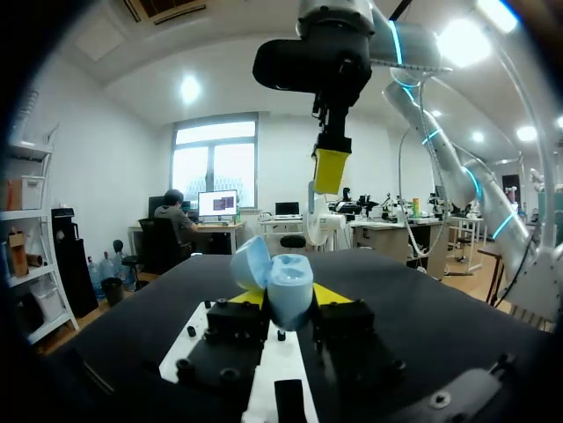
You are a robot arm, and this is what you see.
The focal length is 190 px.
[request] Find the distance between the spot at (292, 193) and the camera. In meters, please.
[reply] 2.763 meters
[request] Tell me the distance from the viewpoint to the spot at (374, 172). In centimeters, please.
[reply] 270.2 centimeters
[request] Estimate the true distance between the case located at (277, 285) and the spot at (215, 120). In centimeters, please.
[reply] 335.7 centimeters
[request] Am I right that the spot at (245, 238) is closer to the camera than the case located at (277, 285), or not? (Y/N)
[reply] N
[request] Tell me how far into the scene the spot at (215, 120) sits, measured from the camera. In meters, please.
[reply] 2.710 meters
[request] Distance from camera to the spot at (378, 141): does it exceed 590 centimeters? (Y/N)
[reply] N
